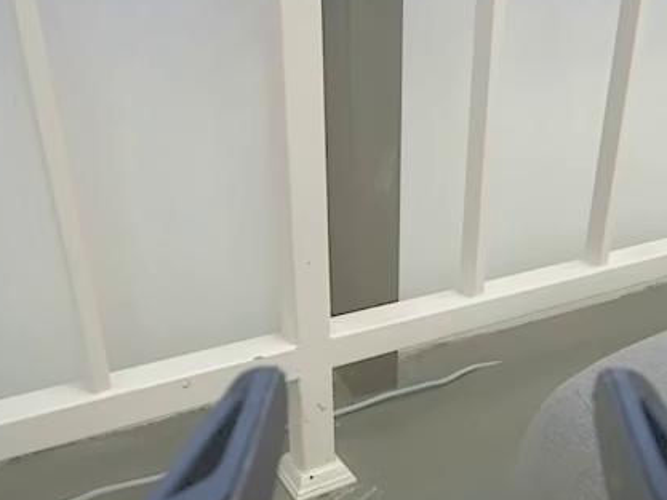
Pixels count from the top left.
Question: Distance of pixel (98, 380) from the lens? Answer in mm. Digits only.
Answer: 726

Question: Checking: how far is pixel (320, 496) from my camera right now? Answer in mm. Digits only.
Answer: 864

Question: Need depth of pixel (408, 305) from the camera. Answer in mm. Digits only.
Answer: 888

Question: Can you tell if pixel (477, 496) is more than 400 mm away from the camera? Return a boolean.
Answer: true

